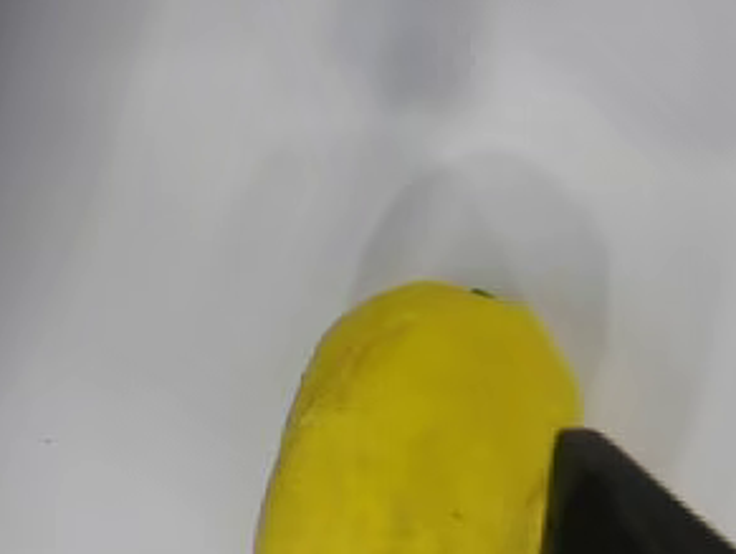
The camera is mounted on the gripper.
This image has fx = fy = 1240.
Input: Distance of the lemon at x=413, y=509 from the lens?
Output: Around 0.173 meters
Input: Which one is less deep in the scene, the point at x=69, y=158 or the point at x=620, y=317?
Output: The point at x=620, y=317
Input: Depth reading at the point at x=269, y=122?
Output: Around 0.232 meters
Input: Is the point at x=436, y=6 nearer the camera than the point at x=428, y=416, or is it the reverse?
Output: The point at x=428, y=416
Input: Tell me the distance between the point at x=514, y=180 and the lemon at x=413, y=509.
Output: Around 0.069 meters
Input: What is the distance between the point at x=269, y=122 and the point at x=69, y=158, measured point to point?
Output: Around 0.043 meters
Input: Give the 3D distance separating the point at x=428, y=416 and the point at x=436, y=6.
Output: Around 0.086 meters
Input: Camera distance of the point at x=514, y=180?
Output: Around 0.218 meters
